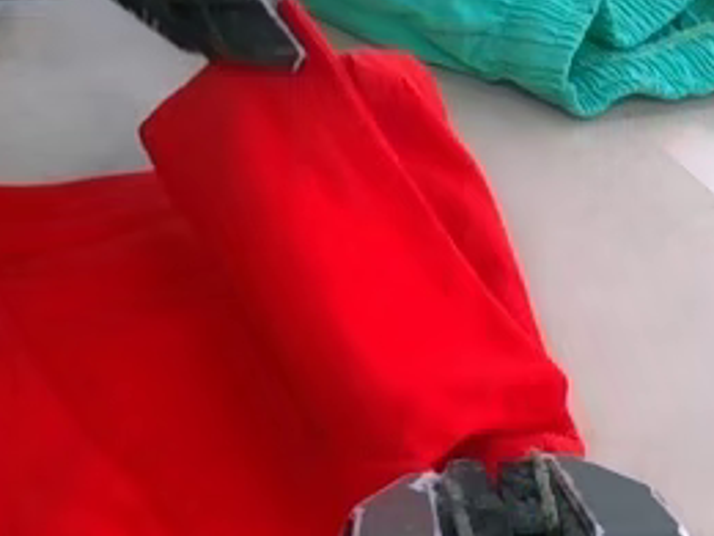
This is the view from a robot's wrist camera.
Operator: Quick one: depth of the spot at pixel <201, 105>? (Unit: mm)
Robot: The spot at pixel <201, 105> sits about 256 millimetres away.
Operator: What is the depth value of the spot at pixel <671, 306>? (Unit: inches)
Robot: The depth is 10.6 inches.
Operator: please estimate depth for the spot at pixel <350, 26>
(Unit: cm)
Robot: Approximately 37.7 centimetres.
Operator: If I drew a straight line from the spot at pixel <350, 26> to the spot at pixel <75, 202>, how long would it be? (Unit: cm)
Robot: About 14.0 centimetres apart.
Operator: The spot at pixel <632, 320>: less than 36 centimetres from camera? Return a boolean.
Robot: true
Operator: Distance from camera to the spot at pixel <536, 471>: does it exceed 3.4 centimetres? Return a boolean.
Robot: true
